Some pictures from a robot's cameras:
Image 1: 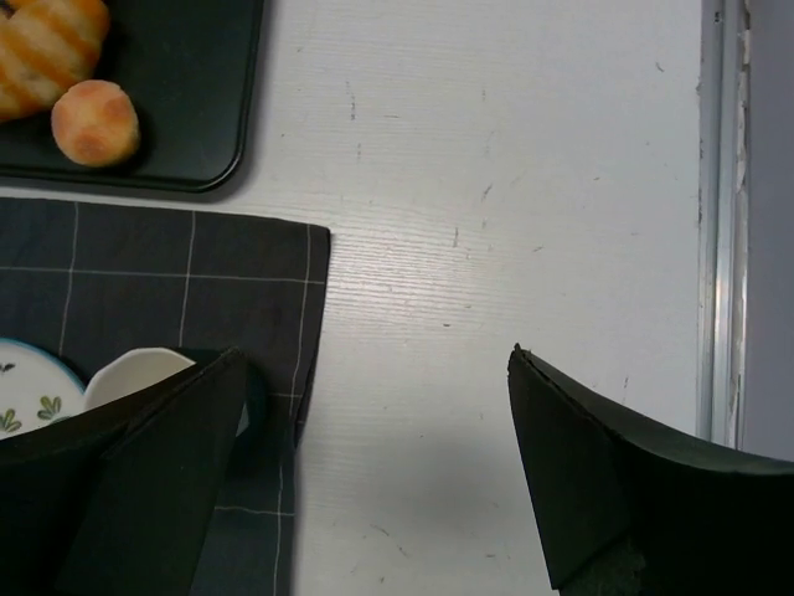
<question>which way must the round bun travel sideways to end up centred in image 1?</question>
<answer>right</answer>
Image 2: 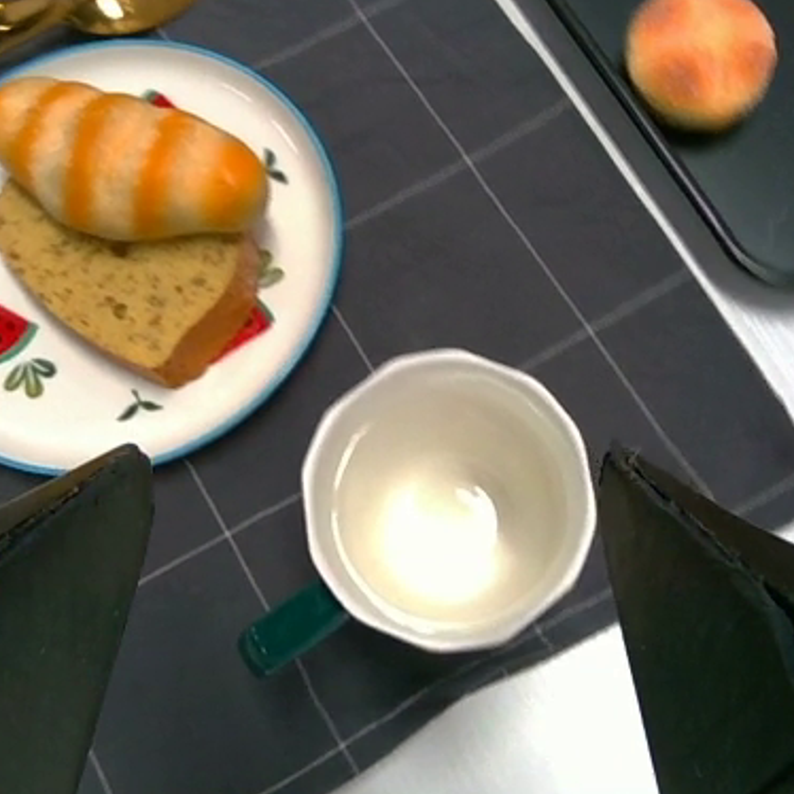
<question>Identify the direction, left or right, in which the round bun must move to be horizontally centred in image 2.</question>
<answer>left</answer>
